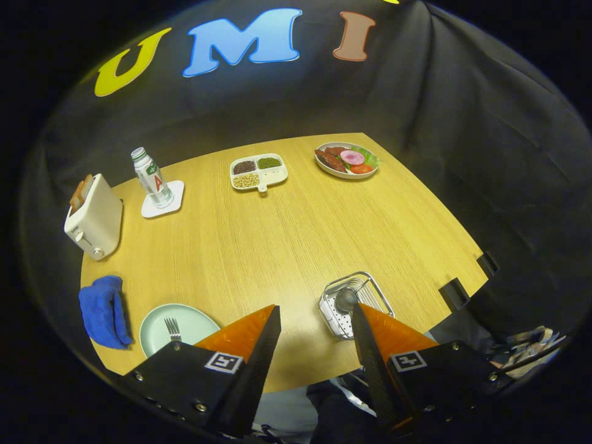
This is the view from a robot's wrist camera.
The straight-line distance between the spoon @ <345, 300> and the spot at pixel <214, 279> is 9.5 inches.
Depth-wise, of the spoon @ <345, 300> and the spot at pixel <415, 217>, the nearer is the spoon @ <345, 300>.
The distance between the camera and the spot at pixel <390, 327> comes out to 3.7 inches.
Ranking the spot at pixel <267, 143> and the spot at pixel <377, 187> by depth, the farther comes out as the spot at pixel <267, 143>.
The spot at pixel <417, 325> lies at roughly 10.1 inches from the camera.
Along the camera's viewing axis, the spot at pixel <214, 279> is 13.5 inches out.
